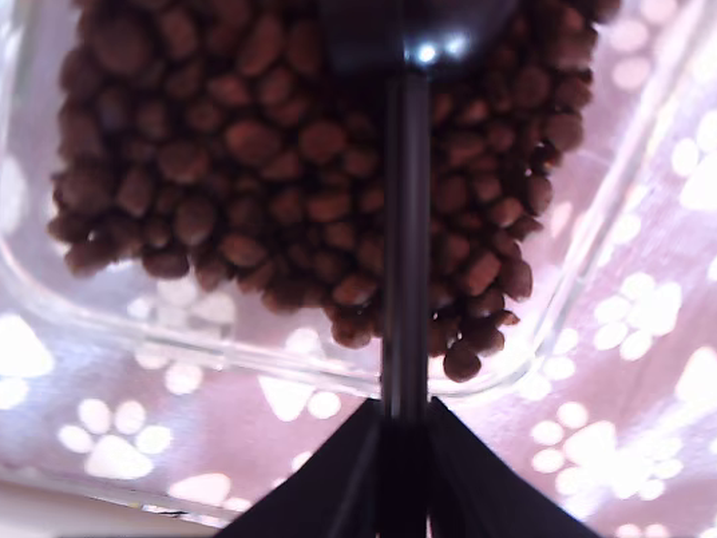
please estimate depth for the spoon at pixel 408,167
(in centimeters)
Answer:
11.7
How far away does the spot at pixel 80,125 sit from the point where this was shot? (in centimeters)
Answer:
12.2
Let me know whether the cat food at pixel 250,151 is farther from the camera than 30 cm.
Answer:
no
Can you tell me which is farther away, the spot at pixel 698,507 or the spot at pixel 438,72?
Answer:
spot at pixel 698,507
